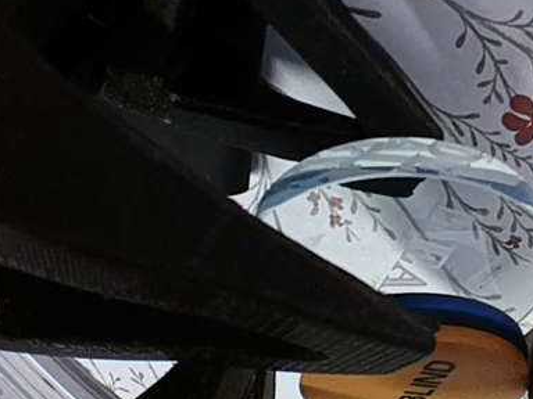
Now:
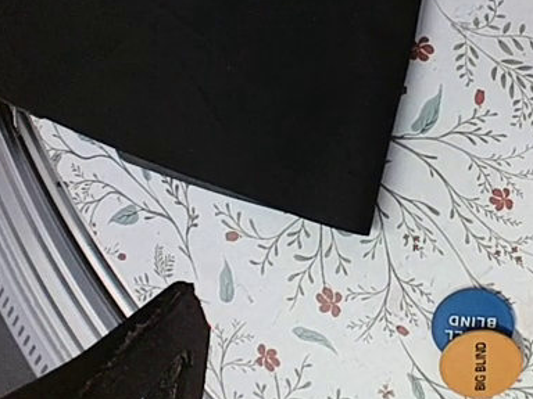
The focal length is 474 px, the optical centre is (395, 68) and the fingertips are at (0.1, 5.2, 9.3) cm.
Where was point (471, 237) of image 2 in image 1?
[457, 205]
